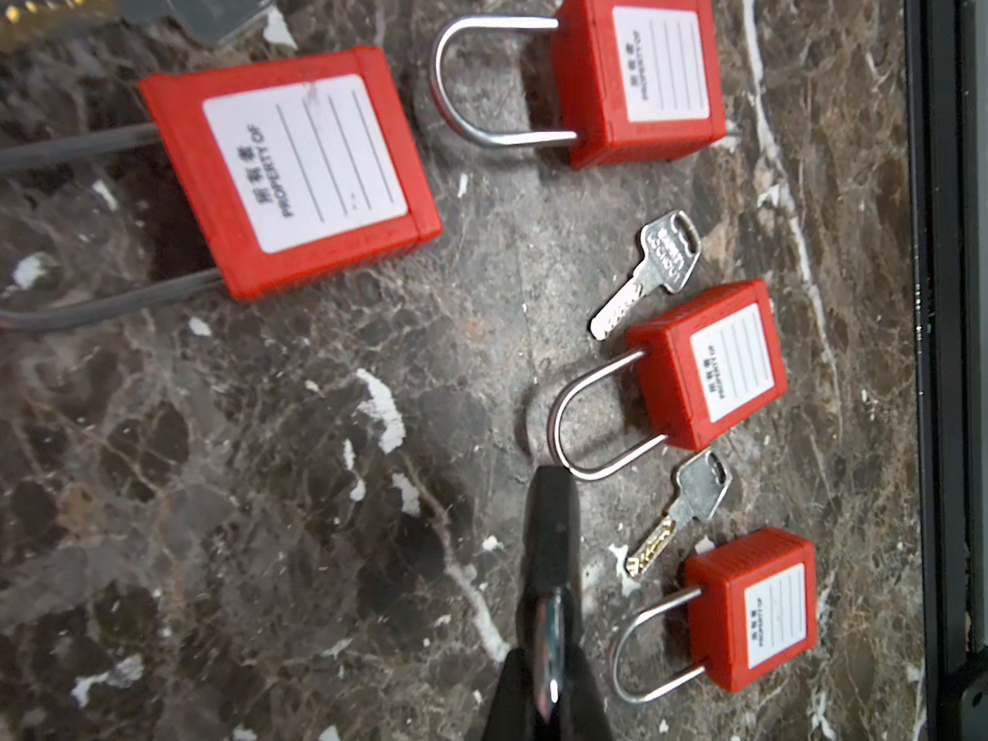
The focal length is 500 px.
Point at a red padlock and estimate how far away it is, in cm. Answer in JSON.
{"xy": [751, 584], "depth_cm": 16.7}
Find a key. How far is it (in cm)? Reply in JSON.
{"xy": [668, 237], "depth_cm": 16.5}
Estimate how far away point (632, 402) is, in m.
0.17
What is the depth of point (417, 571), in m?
0.14
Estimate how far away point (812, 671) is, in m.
0.22
